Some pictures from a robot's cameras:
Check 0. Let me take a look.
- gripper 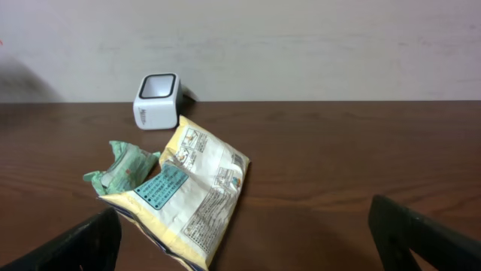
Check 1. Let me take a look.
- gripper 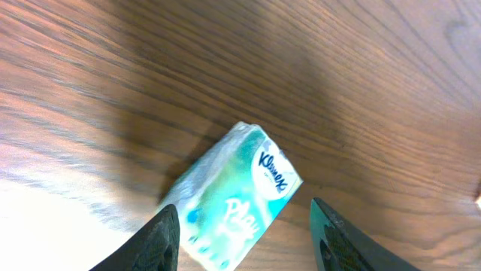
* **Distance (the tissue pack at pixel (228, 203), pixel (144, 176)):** 0.051 m
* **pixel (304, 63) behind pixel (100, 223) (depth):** 0.059 m
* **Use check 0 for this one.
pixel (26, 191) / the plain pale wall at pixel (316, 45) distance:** 0.580 m
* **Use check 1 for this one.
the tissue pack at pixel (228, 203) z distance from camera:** 0.124 m
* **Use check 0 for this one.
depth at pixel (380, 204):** 0.086 m
